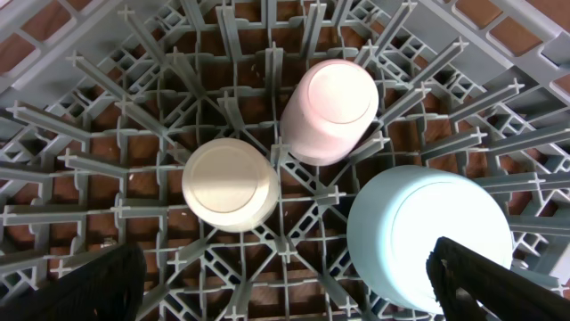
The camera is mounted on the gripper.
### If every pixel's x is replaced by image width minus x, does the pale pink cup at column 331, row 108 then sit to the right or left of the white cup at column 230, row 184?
Left.

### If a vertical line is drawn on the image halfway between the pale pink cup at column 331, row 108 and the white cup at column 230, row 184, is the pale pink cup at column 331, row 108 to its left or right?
Right.

